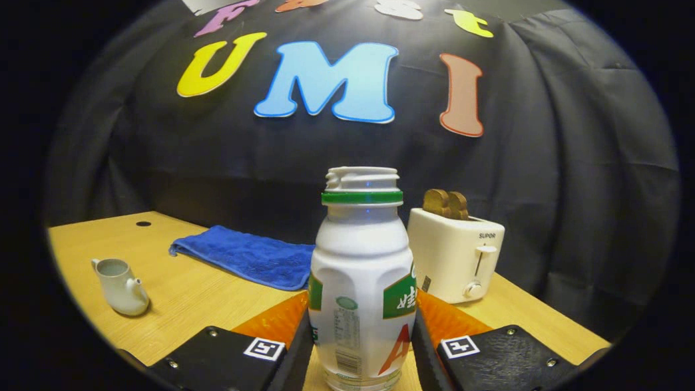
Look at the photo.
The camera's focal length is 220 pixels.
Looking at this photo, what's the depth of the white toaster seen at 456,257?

27.6 centimetres

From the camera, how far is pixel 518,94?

44.6 centimetres

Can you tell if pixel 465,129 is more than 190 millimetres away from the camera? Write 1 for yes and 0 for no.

1

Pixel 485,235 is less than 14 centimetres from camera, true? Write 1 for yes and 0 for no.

0

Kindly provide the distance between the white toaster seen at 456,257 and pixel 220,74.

77.8 centimetres

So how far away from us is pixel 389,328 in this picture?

7.7 centimetres

